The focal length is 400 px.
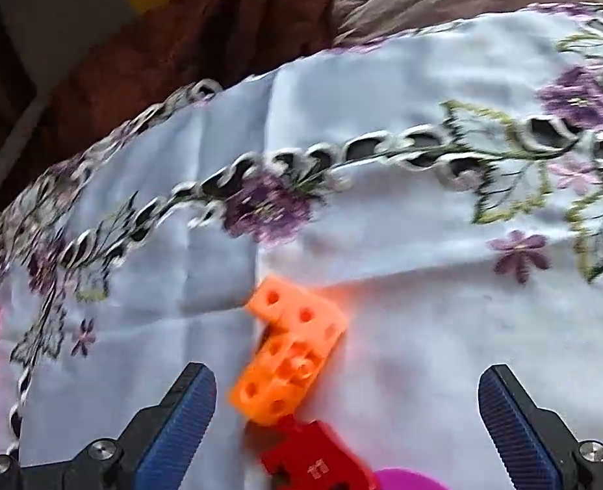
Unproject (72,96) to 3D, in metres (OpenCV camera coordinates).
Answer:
(-0.440, -0.280, 0.631)

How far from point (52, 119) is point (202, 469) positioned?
754 mm

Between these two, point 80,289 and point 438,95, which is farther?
point 80,289

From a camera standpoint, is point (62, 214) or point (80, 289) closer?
point (80, 289)

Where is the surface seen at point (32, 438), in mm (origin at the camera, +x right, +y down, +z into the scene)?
(-196, 132, 211)

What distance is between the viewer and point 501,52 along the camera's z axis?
0.778 ft

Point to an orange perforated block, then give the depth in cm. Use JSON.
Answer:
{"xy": [287, 350], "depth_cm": 16.2}

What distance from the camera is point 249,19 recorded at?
0.462m

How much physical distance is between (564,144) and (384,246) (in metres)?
0.120

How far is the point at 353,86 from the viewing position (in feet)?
0.893

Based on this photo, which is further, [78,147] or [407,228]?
[78,147]

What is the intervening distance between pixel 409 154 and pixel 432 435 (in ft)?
0.492

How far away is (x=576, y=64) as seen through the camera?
20.8 cm

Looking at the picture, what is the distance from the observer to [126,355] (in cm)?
21.8

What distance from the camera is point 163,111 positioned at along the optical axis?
0.372 m

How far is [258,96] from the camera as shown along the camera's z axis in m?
0.306

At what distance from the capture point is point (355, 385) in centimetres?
16.4

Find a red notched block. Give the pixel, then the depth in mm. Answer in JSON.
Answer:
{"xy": [316, 471], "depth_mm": 135}

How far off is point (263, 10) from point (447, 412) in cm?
50.4
